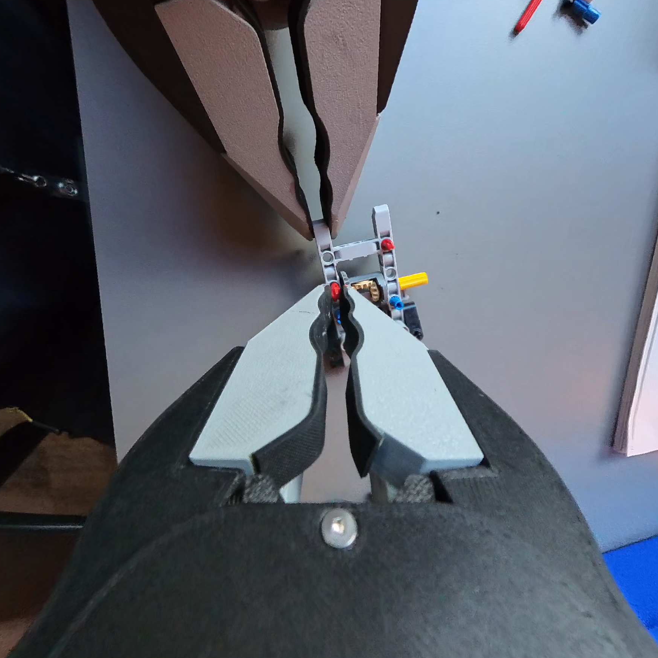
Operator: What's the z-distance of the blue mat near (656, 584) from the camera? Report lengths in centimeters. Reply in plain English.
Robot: Depth: 22.0 centimeters.
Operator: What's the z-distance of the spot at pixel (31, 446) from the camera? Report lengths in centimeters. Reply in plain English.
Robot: Depth: 39.7 centimeters.
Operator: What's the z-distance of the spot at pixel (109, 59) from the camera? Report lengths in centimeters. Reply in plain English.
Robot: Depth: 14.8 centimeters.
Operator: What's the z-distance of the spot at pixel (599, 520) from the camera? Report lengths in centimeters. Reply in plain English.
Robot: Depth: 24.4 centimeters.
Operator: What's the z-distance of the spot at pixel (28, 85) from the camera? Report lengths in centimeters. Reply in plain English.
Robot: Depth: 18.3 centimeters.
